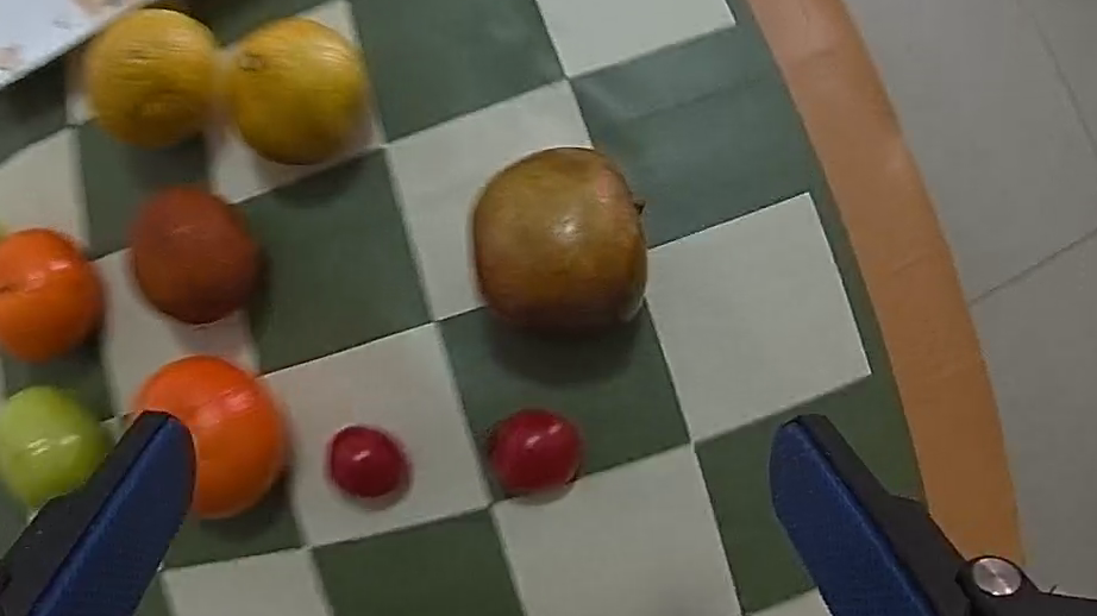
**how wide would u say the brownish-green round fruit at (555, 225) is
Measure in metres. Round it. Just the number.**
0.06

